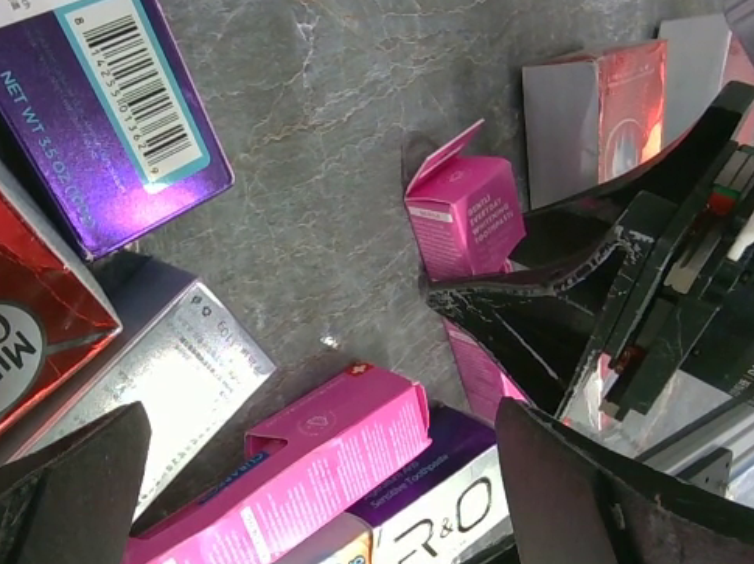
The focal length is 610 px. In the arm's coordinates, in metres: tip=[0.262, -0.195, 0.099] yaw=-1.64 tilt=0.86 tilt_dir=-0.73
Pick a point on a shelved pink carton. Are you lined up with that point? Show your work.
Shelved pink carton: at (462, 198)
Where the gripper would land if it went straight down: (226, 368)
Gap right in the picture ≈ 0.111 m
Gap up in the picture ≈ 0.051 m
Picture right, in the arm's axes = (cos(yaw), sin(yaw)) = (cos(-1.64), sin(-1.64)) = (-0.069, -0.998)
Picture up, in the arm's axes = (-sin(yaw), cos(yaw)) = (0.998, -0.069)
Move = gap right × picture right + gap up × picture up = 0.111 × (-0.069, -0.998) + 0.051 × (0.998, -0.069) = (0.043, -0.114) m
Target = tip + move = (0.262, -0.195) + (0.043, -0.114) = (0.305, -0.309) m
Length of the move = √(0.043² + (-0.114)²) = 0.122 m
Lined up (within 0.02 m)? 0.122 ≥ 0.02, so no
